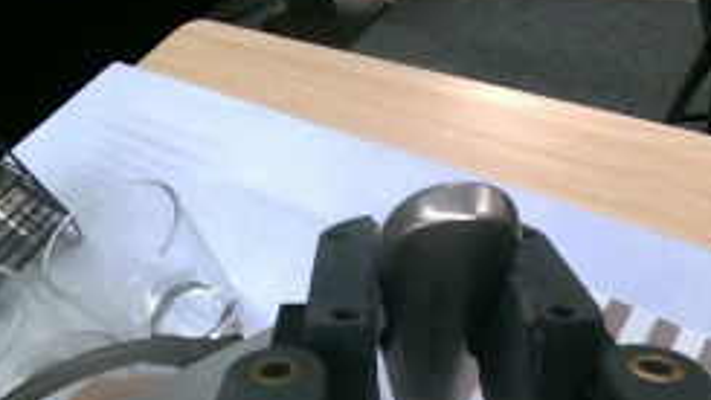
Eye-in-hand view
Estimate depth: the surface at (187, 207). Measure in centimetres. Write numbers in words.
forty-three centimetres
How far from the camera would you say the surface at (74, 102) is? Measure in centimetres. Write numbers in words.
fifty-six centimetres
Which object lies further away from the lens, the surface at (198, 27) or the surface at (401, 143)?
the surface at (198, 27)
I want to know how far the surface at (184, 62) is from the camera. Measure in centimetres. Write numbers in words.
sixty centimetres
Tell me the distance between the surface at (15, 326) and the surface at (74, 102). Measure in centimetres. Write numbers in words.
thirty-two centimetres
